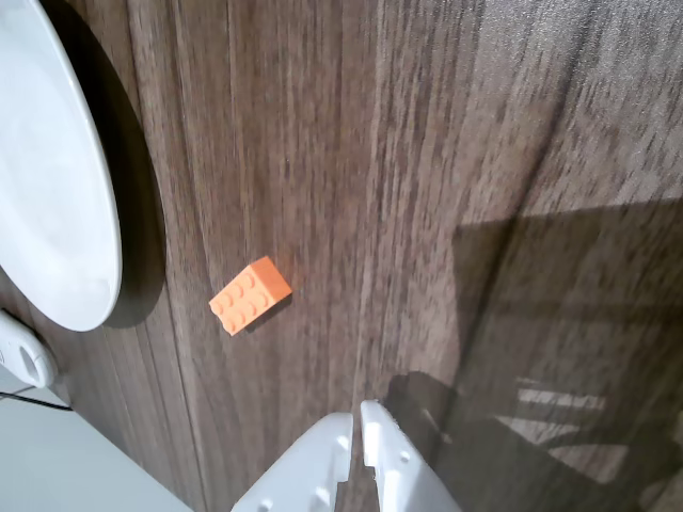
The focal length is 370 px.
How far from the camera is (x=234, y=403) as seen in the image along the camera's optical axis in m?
0.172

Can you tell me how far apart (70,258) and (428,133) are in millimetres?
174

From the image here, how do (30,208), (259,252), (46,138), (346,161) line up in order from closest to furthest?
(346,161) → (259,252) → (46,138) → (30,208)

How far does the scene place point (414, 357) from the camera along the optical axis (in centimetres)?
10.9

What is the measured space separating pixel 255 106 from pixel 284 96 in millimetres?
11

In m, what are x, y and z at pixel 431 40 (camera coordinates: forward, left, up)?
(0.080, -0.026, 0.052)

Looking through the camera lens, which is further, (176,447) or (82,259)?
(176,447)

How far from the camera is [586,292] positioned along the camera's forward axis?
0.079 metres

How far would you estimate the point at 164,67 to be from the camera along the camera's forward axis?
0.412 ft

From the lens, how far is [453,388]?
10.5 cm

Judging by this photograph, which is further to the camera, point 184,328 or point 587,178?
point 184,328

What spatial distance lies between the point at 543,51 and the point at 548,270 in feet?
0.143

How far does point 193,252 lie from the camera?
15.0cm

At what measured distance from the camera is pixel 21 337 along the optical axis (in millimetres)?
258

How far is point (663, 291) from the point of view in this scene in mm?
72

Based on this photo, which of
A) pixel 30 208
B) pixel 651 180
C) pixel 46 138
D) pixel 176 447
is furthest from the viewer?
pixel 176 447

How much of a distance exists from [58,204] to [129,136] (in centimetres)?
5.9

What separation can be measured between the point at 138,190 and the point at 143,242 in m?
0.024

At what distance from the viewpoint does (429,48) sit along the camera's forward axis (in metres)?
0.081

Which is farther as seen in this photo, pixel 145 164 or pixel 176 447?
pixel 176 447

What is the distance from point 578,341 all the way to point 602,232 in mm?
25

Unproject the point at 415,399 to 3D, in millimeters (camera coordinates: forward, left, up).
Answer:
(114, -32, -37)

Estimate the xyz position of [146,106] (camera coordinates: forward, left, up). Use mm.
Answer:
(137, 61, 64)
